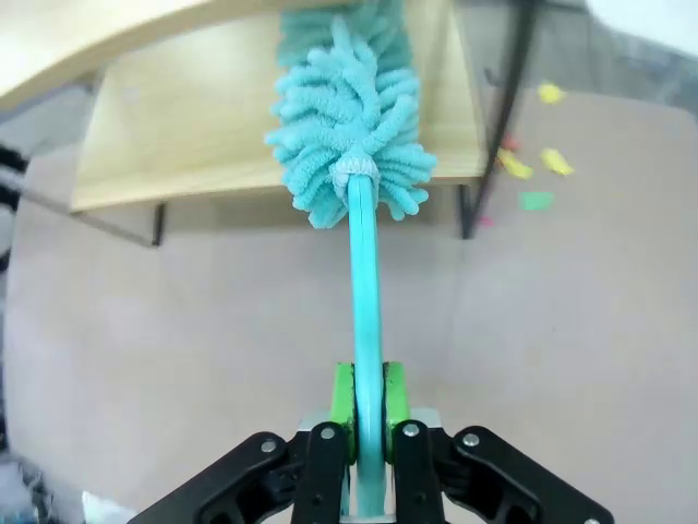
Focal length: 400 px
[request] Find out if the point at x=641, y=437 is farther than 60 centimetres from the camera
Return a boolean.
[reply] false
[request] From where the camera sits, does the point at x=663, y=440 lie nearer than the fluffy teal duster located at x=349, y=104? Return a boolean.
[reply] false
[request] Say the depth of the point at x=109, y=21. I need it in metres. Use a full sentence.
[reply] The camera is separated from the point at x=109, y=21 by 0.127 metres.
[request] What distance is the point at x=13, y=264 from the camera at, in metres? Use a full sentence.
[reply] In camera coordinates, the point at x=13, y=264 has a depth of 0.556 metres.
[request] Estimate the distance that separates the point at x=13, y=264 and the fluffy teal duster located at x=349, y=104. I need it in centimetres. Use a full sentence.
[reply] The fluffy teal duster located at x=349, y=104 lies at a distance from the point at x=13, y=264 of about 76.4 centimetres.
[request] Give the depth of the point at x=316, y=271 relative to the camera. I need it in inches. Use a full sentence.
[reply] In this image, the depth of the point at x=316, y=271 is roughly 17.7 inches.
